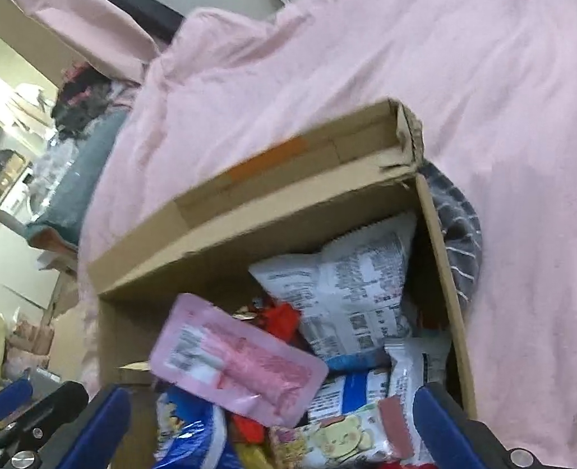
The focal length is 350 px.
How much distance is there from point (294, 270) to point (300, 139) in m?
0.182

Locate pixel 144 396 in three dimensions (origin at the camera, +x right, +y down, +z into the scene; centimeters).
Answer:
(-13.5, 14.7, 27.6)

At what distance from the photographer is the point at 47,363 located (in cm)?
172.3

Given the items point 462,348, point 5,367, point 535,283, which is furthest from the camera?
point 5,367

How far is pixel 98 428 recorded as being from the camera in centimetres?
7.6

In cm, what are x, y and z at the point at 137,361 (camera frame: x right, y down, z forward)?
(-14.2, 11.5, 28.5)

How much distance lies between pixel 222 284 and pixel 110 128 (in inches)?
25.50

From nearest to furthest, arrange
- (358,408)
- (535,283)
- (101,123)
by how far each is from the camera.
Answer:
1. (358,408)
2. (535,283)
3. (101,123)

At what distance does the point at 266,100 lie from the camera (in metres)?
0.686

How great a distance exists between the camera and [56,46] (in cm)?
109.6

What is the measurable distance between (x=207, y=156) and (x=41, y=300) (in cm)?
235.9

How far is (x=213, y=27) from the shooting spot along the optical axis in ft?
2.741

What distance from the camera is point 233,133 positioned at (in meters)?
0.622

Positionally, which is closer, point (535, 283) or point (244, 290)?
point (535, 283)

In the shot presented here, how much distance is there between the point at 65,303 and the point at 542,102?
2.656 m

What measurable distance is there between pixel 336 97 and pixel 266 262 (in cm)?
37.0

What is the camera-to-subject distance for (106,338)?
0.265 m

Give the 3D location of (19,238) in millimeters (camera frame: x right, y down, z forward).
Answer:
(-2089, -61, 2117)

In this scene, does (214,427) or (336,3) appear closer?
(214,427)

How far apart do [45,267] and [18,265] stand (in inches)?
68.49

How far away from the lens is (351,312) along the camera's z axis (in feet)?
0.664

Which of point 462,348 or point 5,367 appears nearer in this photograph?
point 462,348

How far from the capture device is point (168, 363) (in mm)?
203
